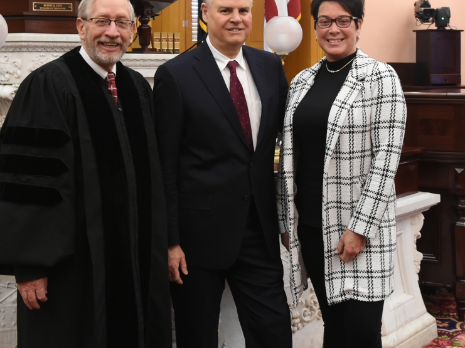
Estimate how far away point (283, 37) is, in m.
3.412
